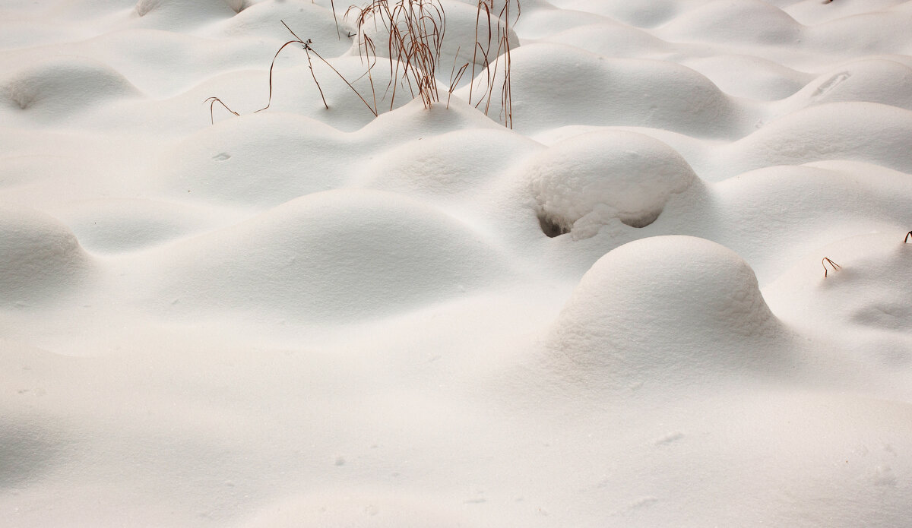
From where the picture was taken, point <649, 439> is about 222 cm away.
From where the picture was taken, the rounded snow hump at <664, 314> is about 237 cm away.
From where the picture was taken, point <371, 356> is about 258 cm away.
